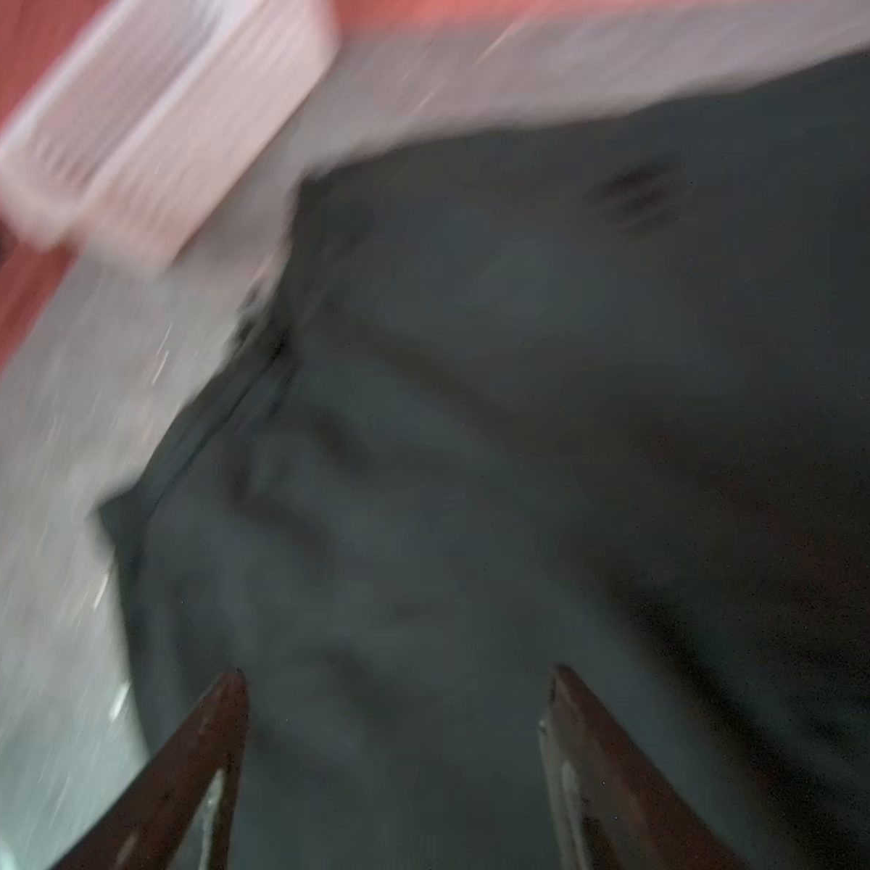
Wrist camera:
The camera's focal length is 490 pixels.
Q1. Left or right: where is the white perforated plastic basket at (123, 167) relative to the jaws?
A. left
B. right
A1. A. left

Q2. As viewed from the wrist camera, by how much is the white perforated plastic basket at (123, 167) above or below the gripper's line?
A. 81 mm up
B. 81 mm down
A2. A. 81 mm up

Q3. Teleop check — nudging the hand 580 mm forward, would it still be short of the white perforated plastic basket at (123, 167)?
A. Yes
B. No
A3. B. No

